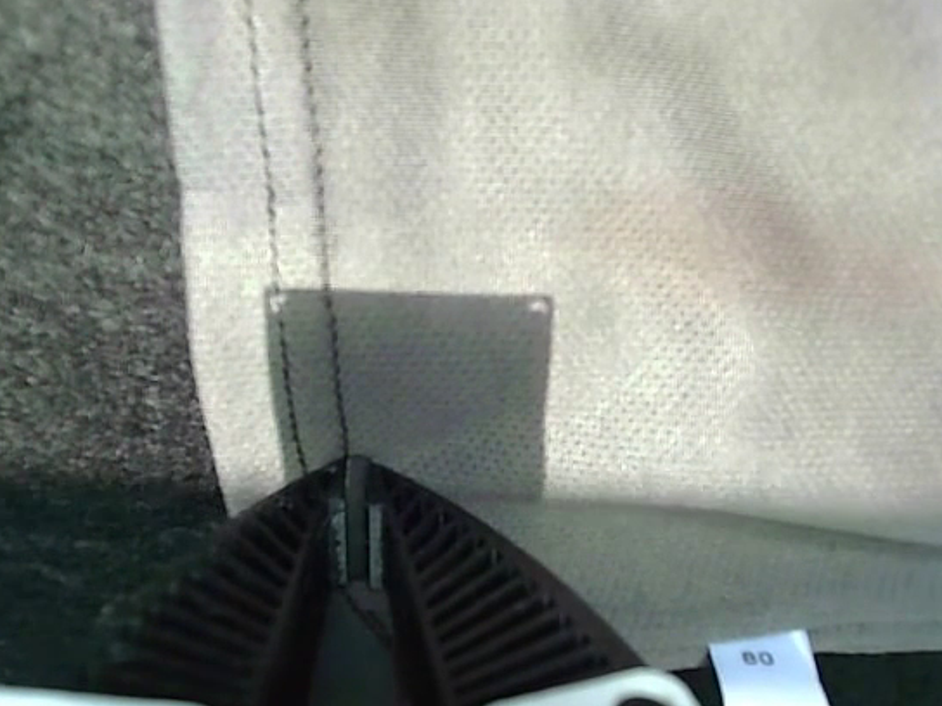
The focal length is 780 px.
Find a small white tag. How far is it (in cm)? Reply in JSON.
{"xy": [766, 672], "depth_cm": 14.1}
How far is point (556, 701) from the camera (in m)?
0.077
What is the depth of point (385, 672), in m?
0.129
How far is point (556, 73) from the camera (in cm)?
11.2
